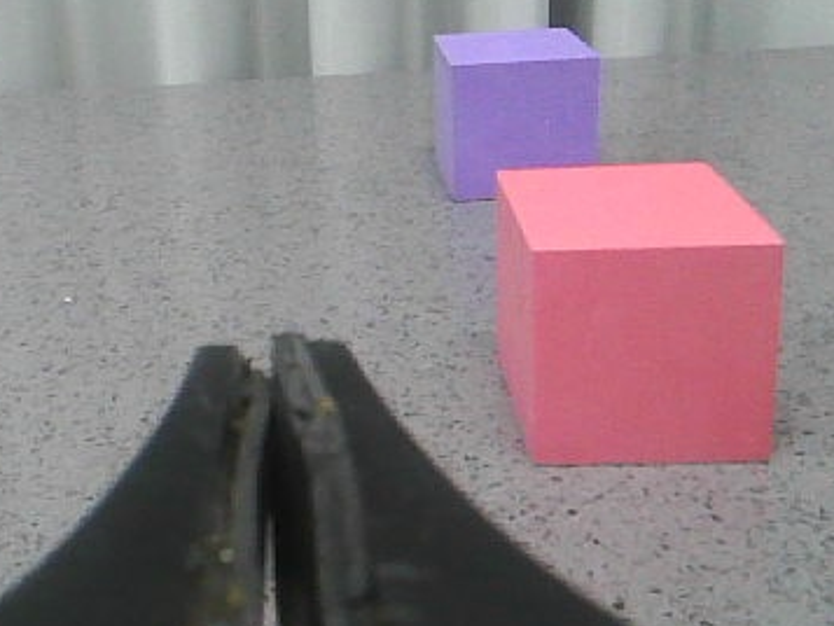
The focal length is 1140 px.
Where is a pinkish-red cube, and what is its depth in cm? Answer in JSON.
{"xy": [641, 269], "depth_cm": 27.8}
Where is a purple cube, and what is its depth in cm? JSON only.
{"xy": [515, 92], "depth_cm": 47.1}
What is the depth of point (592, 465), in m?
0.29
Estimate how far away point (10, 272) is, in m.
0.44
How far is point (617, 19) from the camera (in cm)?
71.2
